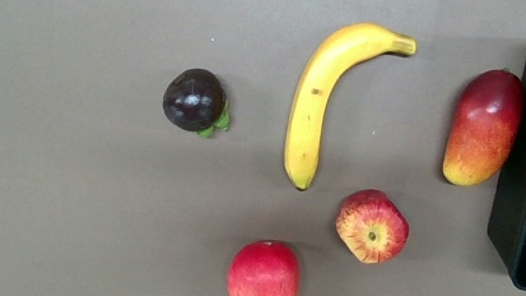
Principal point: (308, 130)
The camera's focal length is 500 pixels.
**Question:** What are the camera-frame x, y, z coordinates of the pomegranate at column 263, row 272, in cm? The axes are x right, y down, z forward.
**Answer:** (-4.4, 13.9, 48.4)

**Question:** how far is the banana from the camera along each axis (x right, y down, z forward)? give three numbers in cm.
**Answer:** (4.7, -8.4, 47.4)

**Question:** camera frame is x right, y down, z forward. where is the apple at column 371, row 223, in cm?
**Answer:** (6.1, 9.0, 48.0)

